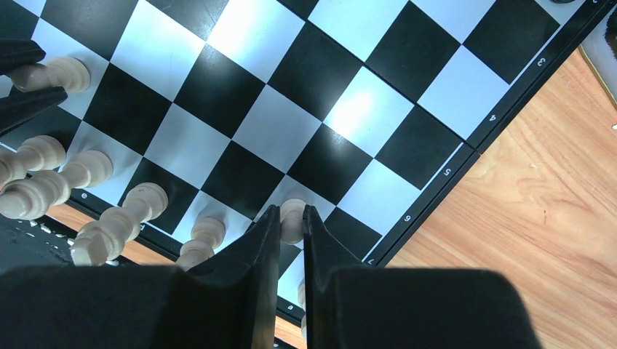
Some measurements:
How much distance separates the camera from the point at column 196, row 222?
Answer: About 16.4 cm from the camera.
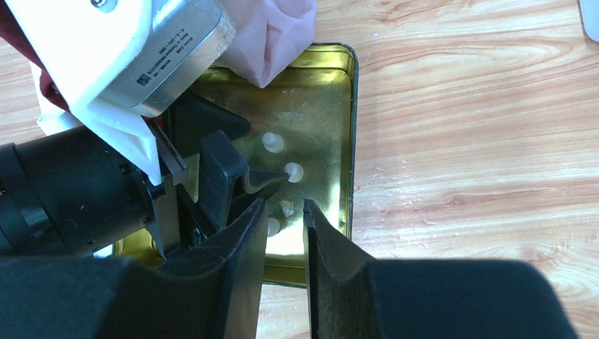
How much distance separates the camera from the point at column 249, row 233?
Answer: About 9.9 cm from the camera.
